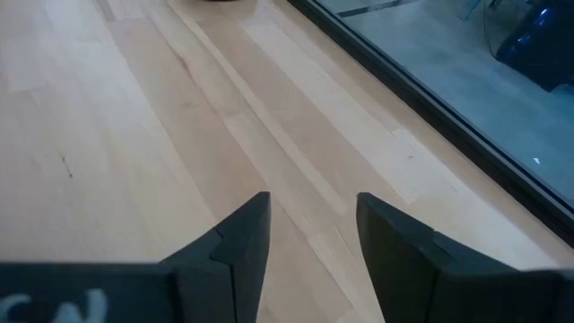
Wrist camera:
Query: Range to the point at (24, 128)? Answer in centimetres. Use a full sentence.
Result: From the lens, the point at (24, 128) is about 22.3 centimetres away.
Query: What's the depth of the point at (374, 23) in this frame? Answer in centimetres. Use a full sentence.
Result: The point at (374, 23) is at a depth of 234.7 centimetres.
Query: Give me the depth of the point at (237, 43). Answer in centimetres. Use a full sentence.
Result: The point at (237, 43) has a depth from the camera of 33.5 centimetres.
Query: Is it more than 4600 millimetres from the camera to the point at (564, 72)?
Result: no
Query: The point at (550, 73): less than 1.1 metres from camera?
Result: no
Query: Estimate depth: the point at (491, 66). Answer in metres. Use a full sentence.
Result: The point at (491, 66) sits 2.252 metres from the camera.
